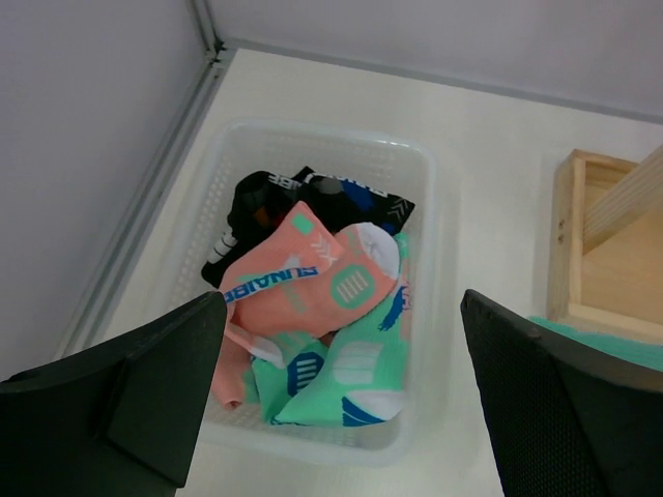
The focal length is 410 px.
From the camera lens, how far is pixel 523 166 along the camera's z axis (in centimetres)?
59.0

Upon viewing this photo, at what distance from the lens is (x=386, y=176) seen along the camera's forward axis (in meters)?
0.51

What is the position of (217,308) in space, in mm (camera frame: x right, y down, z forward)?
(-42, 21, 142)

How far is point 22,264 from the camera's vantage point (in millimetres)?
440

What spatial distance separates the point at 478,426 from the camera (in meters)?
0.44

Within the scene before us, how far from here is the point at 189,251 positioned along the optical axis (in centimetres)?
42.6

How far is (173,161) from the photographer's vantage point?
2.015ft

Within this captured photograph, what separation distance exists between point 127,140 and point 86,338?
0.27 metres

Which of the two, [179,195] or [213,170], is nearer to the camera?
[213,170]

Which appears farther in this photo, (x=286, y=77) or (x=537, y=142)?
(x=286, y=77)

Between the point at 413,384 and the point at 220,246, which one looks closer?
the point at 413,384

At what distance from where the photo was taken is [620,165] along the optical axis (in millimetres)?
529

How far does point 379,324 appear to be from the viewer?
0.41 meters

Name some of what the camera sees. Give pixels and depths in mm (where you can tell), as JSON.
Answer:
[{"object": "socks", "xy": [357, 284], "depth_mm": 440}, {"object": "black sock", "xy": [259, 202], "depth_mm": 467}, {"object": "salmon sock", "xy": [311, 274]}]

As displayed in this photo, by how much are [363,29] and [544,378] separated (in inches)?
26.07

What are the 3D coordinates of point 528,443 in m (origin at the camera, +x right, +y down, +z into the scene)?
(0.045, 0.046, 0.094)

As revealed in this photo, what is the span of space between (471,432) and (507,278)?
194mm

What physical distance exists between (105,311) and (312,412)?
0.33 m
